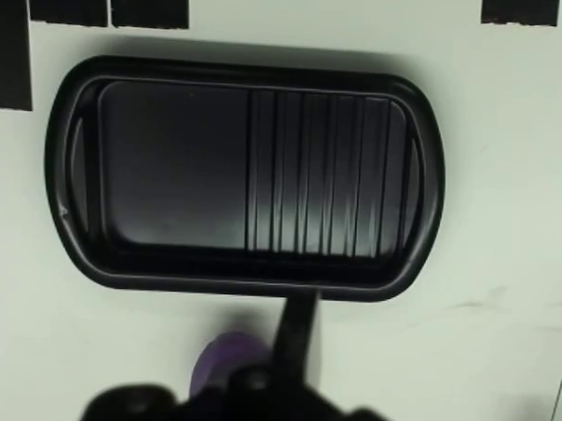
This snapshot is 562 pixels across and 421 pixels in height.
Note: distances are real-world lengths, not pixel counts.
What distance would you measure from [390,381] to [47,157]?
0.287 m

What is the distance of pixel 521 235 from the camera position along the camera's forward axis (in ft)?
1.539

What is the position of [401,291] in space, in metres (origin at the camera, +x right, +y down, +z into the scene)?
(0.083, 0.056, 0.462)

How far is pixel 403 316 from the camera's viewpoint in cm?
49.5

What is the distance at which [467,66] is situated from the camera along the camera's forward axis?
1.456 feet

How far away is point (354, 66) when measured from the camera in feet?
1.483

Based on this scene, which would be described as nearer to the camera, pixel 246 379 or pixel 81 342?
pixel 246 379

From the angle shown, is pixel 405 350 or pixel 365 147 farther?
pixel 405 350

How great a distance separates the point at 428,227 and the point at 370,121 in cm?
8.1

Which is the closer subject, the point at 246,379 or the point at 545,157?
the point at 246,379

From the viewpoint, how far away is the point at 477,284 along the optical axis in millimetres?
482

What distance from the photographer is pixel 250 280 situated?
1.556ft

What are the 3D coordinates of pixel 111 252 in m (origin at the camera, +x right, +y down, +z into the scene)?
(-0.116, 0.030, 0.492)

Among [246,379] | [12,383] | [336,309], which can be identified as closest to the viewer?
[246,379]

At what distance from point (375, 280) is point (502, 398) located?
0.146m

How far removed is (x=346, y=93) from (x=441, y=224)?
116 millimetres

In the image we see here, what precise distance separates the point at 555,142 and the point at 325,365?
0.764ft

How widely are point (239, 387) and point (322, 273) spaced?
36.3 centimetres

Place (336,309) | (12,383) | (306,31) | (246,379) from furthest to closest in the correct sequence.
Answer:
(12,383) → (336,309) → (306,31) → (246,379)

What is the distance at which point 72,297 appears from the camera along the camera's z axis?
519mm

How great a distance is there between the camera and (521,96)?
0.445 m

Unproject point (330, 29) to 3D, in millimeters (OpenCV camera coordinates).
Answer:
(33, -118, 447)

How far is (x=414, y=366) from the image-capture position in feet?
1.655
